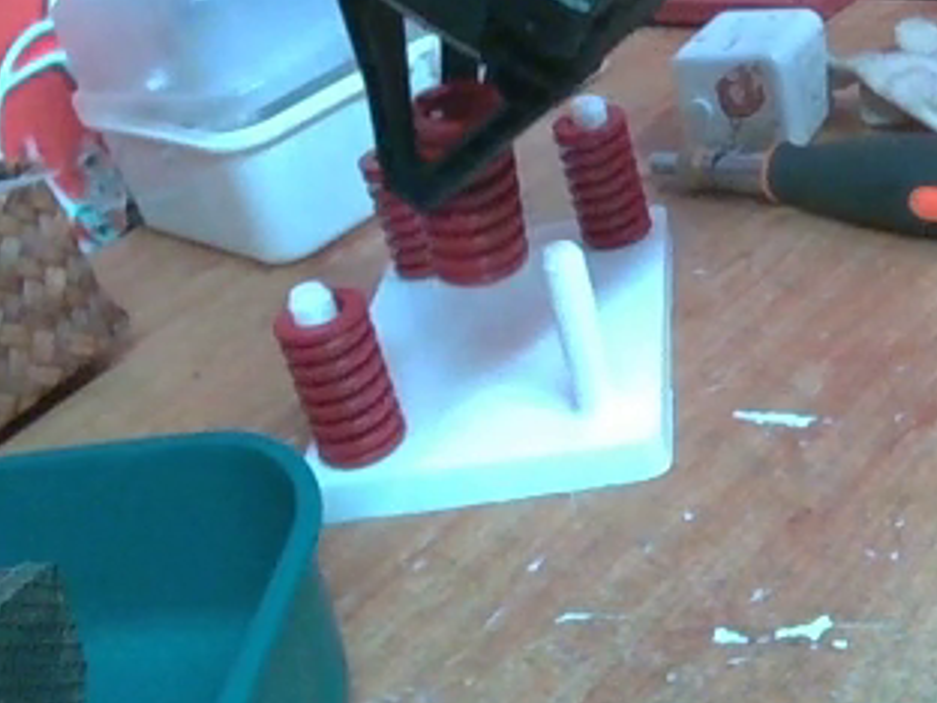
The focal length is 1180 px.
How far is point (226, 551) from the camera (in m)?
0.327
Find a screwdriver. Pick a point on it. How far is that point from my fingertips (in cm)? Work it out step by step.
Where the fingertips would meet: at (636, 618), depth ≈ 9.5 cm
Screwdriver: at (923, 184), depth ≈ 44.4 cm
Ahead = object depth - fingertip depth = 44.4 - 9.5 = 34.9 cm
Right of the fingertips ≈ 11.1 cm
Down from the fingertips ≈ -4.2 cm
Total distance = sqrt(ahead^2 + right^2 + down^2) = sqrt(34.9^2 + 11.1^2 + (-4.2)^2) = 36.9 cm
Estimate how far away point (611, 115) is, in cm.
46.0
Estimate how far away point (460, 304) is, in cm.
45.7
